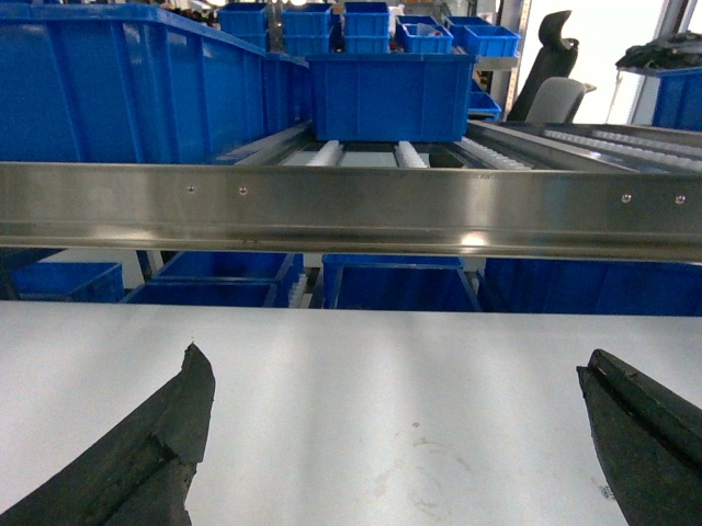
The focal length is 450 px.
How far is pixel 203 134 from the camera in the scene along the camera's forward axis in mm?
575

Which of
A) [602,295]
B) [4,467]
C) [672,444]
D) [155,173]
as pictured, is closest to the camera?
[672,444]

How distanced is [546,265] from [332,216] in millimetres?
509

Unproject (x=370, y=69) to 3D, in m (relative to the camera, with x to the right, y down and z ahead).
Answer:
(0.019, -0.401, 0.868)

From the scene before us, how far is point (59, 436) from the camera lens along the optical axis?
39.5 centimetres

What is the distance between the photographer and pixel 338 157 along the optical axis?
78.8cm

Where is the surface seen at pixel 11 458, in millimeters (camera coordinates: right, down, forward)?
(-297, 160, 375)

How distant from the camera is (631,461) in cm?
8.4

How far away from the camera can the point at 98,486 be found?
63 millimetres

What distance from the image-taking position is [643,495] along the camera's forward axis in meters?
0.082

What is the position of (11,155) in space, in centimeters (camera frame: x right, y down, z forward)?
(-38.9, -13.1, 49.0)

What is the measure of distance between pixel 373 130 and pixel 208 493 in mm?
760

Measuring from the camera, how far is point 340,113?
0.908 m

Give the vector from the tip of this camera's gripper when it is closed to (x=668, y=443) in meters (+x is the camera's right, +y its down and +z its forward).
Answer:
(0.045, 0.007, -0.024)

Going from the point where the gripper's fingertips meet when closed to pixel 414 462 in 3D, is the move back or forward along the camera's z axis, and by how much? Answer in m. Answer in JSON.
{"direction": "forward", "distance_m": 0.274}

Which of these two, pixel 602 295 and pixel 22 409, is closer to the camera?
pixel 22 409

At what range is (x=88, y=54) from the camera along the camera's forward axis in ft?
1.438

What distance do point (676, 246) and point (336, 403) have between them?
0.423m

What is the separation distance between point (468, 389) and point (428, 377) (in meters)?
0.043

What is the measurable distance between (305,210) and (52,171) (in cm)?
27.0

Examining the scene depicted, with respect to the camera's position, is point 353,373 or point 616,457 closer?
point 616,457

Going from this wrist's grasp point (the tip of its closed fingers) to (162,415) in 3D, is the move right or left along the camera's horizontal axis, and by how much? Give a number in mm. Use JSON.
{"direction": "left", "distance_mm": 43}

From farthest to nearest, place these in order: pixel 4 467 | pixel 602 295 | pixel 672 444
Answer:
1. pixel 602 295
2. pixel 4 467
3. pixel 672 444

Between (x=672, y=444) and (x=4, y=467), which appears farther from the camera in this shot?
(x=4, y=467)

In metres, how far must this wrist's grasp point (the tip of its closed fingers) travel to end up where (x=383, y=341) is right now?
0.420

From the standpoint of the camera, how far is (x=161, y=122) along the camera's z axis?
47.5 centimetres

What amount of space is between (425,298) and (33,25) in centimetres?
98.4
